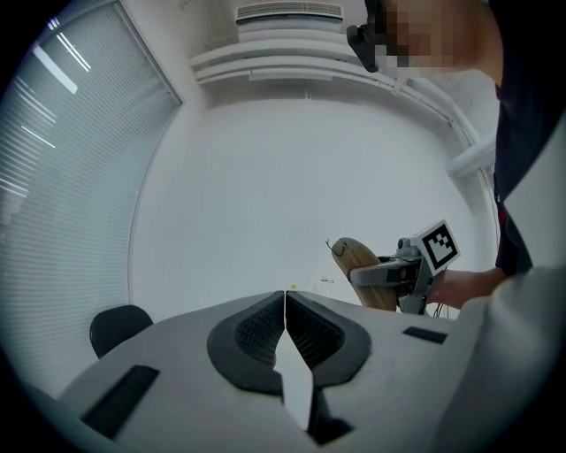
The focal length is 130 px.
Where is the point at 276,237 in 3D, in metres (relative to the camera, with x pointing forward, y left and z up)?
(0.815, 0.048, -0.071)

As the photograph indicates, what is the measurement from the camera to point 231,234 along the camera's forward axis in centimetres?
83.3

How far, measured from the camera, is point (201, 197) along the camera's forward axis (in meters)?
0.90

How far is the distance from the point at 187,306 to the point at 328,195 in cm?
126.5

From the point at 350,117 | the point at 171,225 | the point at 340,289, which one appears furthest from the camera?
the point at 350,117

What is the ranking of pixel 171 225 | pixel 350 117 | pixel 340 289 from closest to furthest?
pixel 340 289 < pixel 171 225 < pixel 350 117

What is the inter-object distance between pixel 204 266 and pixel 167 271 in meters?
0.36

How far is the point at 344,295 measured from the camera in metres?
0.72

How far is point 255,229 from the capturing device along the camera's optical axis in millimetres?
832

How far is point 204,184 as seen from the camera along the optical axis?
922 mm

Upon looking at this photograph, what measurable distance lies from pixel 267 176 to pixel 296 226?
0.41 metres

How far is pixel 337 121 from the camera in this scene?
99.7 cm

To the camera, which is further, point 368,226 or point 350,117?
point 350,117

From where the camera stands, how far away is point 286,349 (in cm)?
50.4

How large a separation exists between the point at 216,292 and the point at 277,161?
1004 mm

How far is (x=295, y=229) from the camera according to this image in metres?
0.82

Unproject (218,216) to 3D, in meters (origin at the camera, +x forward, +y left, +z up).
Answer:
(0.863, 0.449, 0.067)

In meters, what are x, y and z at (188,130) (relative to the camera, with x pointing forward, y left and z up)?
(0.970, 0.928, 0.933)

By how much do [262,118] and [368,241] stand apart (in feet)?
4.49

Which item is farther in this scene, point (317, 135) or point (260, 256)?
point (317, 135)

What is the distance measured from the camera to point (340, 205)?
2.740 ft

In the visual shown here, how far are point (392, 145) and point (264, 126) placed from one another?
118.6 centimetres
